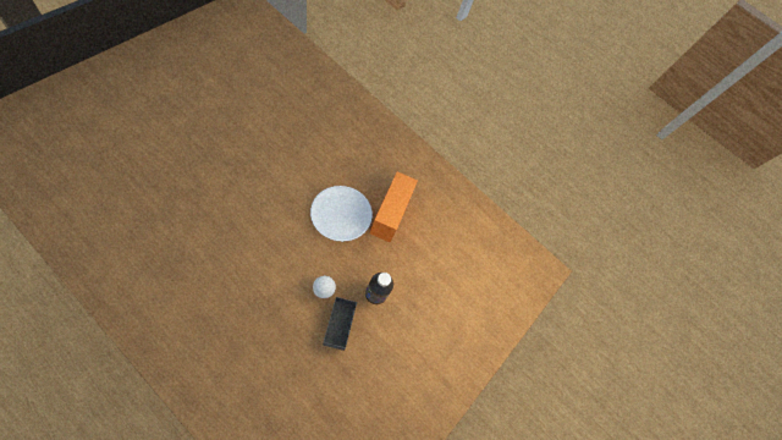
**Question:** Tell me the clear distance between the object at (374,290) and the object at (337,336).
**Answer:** 34 mm

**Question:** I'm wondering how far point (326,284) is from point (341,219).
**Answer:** 215 mm

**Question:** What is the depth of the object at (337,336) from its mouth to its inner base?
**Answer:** 36 mm

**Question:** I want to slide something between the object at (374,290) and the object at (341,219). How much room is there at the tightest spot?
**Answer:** 130 mm

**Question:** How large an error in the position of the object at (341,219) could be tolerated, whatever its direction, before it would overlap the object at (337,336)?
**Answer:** 161 mm

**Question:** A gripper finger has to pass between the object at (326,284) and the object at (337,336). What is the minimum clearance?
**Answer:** 12 mm

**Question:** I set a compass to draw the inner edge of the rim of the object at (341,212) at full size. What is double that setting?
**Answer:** 164 mm

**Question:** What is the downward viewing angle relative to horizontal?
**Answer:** 63°

